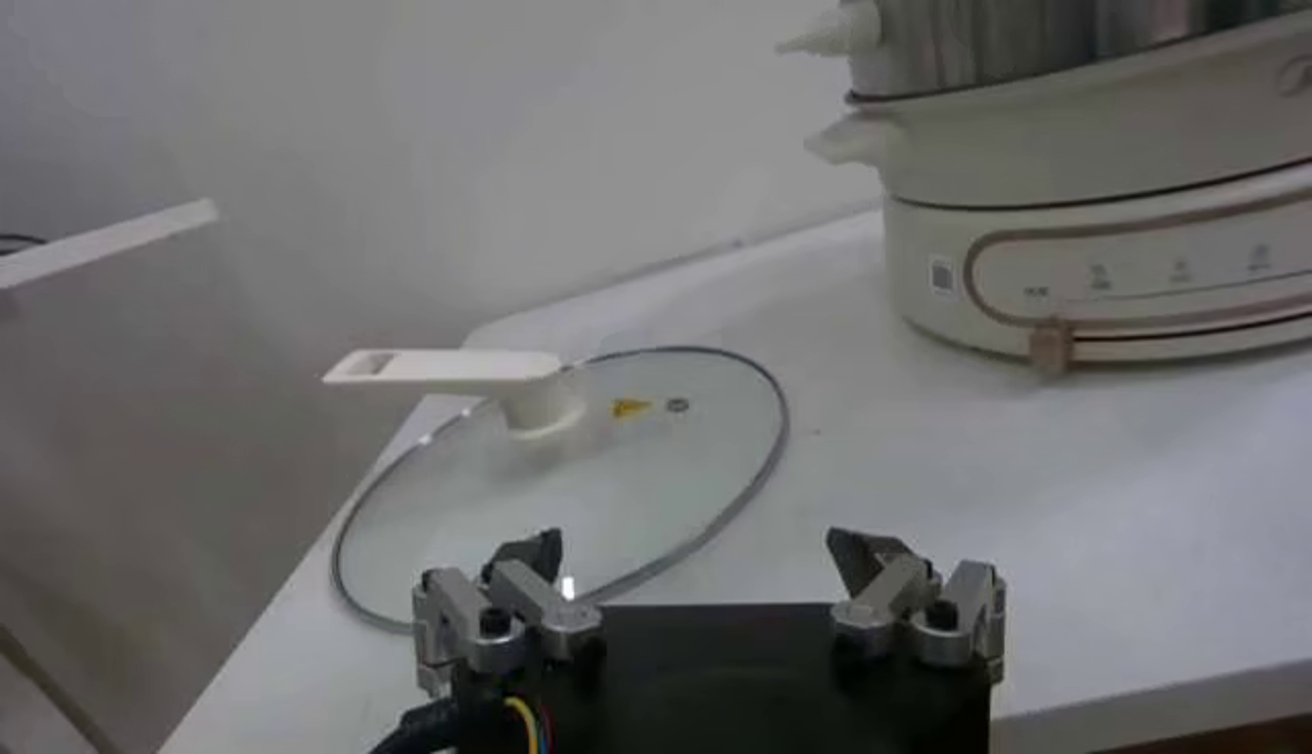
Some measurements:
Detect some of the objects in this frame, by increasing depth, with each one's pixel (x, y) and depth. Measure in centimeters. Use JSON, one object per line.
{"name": "white electric cooker", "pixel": [1064, 181], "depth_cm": 30.1}
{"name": "white handle", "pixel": [878, 142], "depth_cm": 36.6}
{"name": "glass pot lid", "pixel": [669, 445], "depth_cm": 40.2}
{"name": "white handle", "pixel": [538, 396], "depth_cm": 40.9}

